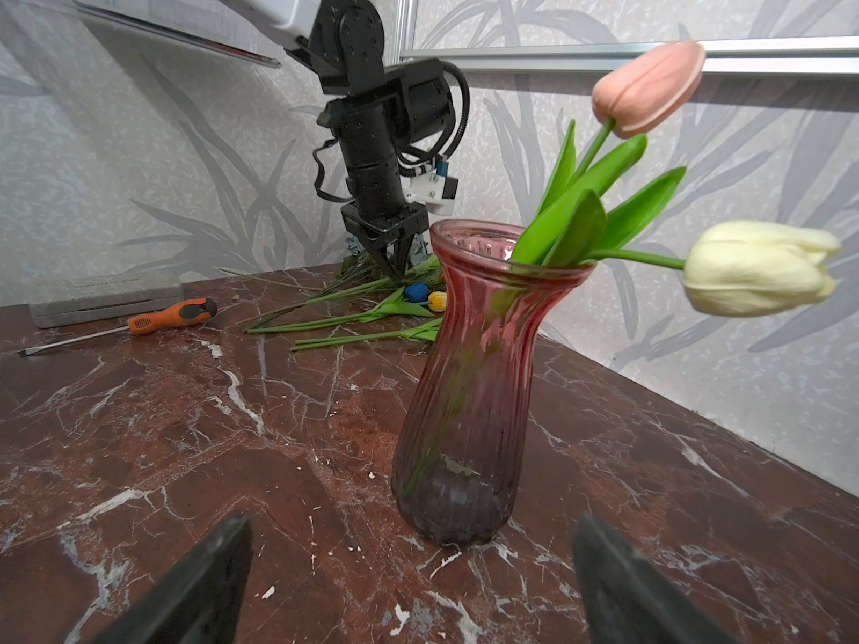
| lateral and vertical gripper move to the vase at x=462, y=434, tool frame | right by 3.8 cm / down by 8.1 cm |
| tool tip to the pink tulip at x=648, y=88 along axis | 13.6 cm |
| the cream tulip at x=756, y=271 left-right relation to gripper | right |
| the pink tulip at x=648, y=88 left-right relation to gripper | right |
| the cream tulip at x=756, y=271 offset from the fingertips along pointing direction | 6.3 cm |
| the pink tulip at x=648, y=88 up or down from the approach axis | up |
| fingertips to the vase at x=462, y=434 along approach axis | 12.0 cm |
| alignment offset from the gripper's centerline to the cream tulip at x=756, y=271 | right by 12.8 cm / up by 4.4 cm |
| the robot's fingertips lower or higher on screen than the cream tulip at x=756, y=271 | lower |
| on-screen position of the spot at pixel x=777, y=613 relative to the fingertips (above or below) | below |
